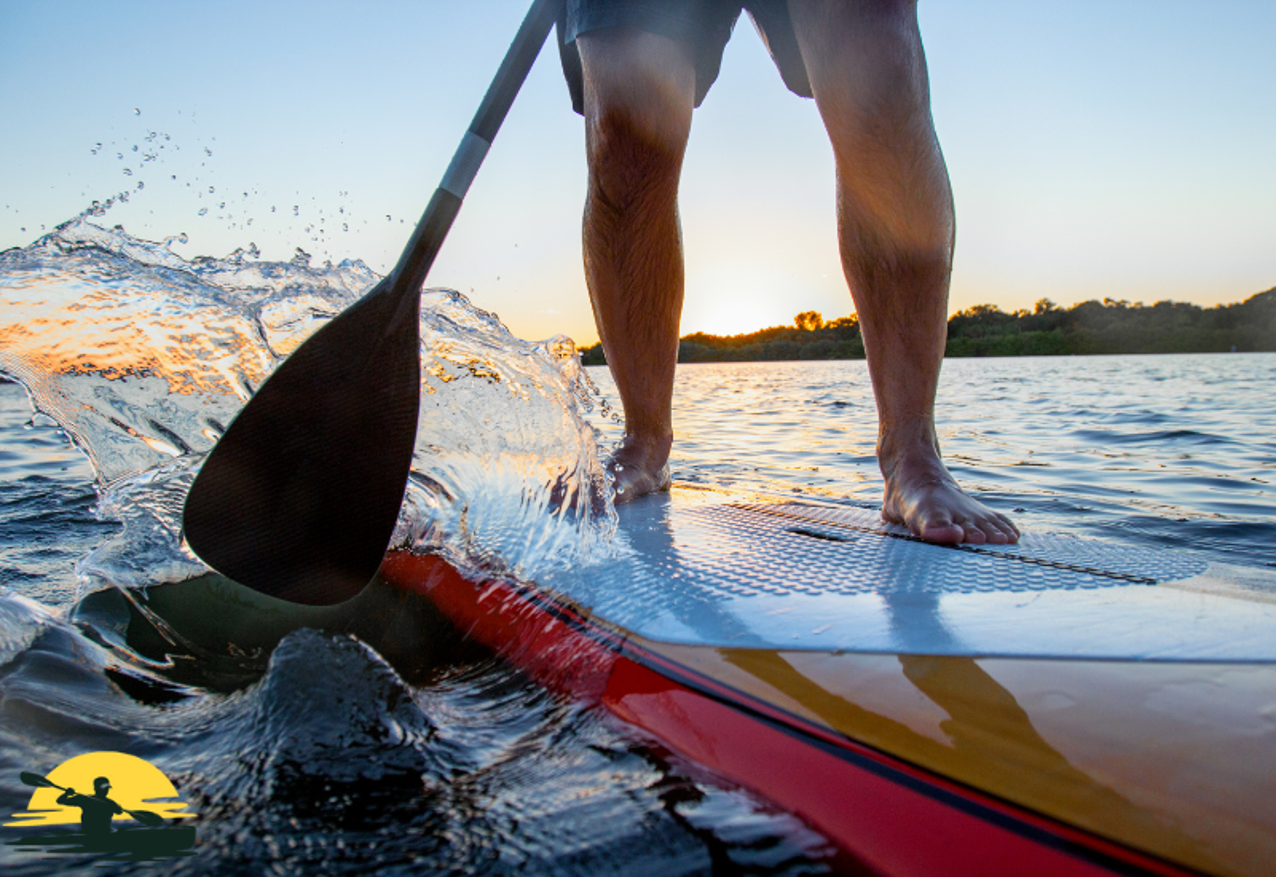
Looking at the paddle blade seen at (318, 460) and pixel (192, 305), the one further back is pixel (192, 305).
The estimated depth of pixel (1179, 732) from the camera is 61.2 centimetres.
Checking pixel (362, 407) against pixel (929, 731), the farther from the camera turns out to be pixel (362, 407).
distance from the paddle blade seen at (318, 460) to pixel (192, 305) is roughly 44.2 centimetres
